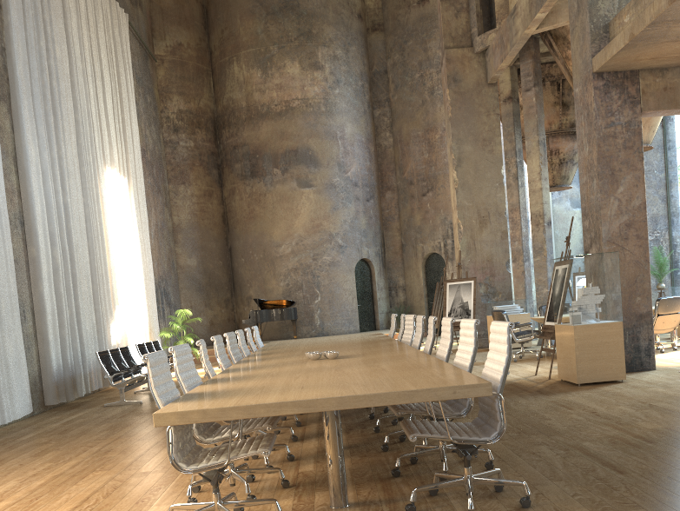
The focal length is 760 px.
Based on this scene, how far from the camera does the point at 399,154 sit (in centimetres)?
2512

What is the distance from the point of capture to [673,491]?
404 centimetres

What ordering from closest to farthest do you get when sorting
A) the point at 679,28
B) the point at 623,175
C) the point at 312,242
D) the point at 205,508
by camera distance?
the point at 205,508 → the point at 679,28 → the point at 623,175 → the point at 312,242

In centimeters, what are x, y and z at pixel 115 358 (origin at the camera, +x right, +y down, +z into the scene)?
(-358, 165, 1224)

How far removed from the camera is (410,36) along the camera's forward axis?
24.5 m

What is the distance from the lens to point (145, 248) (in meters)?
18.5

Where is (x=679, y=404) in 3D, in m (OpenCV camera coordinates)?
(3.17, 1.38, 6.90)

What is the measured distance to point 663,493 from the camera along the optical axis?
13.2 feet

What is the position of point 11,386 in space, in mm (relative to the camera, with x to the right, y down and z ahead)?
(-4306, 1717, 10036)

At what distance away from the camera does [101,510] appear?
4.83m

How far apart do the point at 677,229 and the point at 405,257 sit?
11.4 metres

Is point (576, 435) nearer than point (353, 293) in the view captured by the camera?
Yes

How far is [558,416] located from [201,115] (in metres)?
19.7

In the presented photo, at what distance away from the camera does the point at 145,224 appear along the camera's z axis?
62.7 ft

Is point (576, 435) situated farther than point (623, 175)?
No

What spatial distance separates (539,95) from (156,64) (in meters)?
12.3

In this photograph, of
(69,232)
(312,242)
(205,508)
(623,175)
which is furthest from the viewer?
(312,242)

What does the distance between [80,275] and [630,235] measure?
9019 mm

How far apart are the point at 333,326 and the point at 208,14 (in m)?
10.5

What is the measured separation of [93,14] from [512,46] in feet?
27.8

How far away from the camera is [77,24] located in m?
15.4

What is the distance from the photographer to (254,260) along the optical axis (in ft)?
77.9

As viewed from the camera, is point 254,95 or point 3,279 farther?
point 254,95
